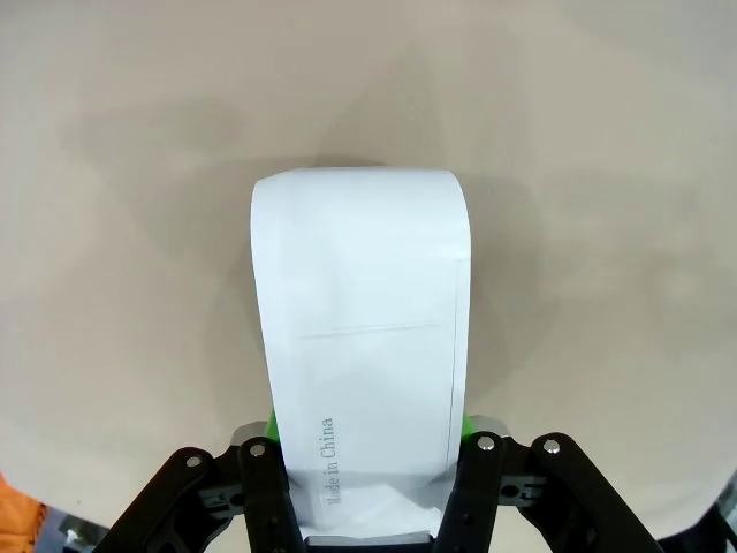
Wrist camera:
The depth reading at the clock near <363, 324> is 9.5 centimetres.
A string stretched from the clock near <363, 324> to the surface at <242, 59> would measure 11.3 centimetres.
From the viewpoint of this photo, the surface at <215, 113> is 14.3 centimetres away.
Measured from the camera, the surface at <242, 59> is 13.7 centimetres away.
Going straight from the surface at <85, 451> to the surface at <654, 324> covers 32.5 centimetres.
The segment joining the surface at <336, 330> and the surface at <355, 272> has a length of 1.4 centimetres.
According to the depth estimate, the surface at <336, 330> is 9.5 centimetres from the camera.
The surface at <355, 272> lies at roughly 9.2 centimetres from the camera.
